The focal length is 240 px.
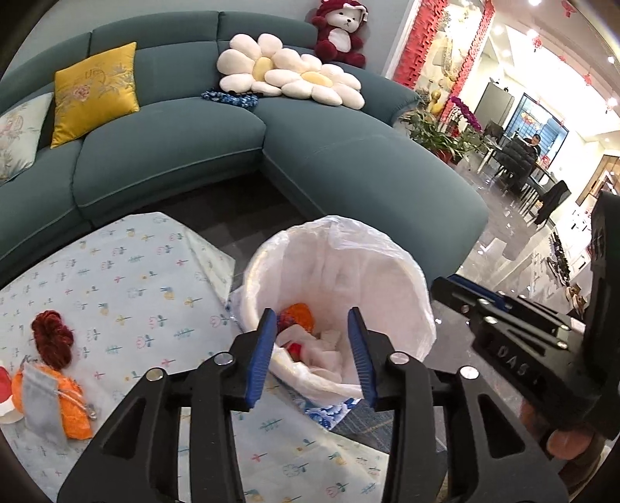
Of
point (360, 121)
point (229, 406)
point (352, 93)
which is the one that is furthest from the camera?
point (352, 93)

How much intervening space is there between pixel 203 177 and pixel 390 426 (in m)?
1.020

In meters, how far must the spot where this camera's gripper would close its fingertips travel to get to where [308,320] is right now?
0.380

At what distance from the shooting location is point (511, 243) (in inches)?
87.49

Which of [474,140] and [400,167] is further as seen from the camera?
[474,140]

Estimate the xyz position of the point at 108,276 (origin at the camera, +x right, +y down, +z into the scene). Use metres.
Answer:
(-0.277, 0.034, 0.239)

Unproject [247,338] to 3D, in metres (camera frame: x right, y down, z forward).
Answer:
(-0.026, 0.036, 0.092)

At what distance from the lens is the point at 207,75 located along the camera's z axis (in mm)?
859

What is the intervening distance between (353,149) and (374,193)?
212 mm

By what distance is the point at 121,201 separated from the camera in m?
0.546

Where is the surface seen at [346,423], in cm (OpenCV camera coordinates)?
(10.3, 49.7, 55.6)

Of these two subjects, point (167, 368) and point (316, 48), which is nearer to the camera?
point (167, 368)

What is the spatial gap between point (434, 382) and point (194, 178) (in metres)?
0.821

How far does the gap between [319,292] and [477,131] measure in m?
2.183

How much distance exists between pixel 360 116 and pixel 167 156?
0.837 meters

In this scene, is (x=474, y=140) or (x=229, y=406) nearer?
(x=229, y=406)

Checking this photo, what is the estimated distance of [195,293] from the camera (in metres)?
0.266

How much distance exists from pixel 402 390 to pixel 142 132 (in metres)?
0.876

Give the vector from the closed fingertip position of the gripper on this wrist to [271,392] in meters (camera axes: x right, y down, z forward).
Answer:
(-0.040, 0.111, 0.085)

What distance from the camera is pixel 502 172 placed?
10.344 feet

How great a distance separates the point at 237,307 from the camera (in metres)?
0.259

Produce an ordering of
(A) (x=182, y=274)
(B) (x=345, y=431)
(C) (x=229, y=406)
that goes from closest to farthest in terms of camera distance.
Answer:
(C) (x=229, y=406)
(A) (x=182, y=274)
(B) (x=345, y=431)

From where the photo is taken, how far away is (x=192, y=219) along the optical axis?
0.899m

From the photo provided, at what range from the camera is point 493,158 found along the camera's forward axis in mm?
3274

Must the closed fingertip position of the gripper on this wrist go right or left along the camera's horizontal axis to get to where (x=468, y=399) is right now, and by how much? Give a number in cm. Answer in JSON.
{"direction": "right", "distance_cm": 4.9}

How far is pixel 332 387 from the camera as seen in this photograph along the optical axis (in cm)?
20.4

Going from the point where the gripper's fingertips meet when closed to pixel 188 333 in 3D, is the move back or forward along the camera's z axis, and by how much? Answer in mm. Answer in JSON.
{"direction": "forward", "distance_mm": 102}
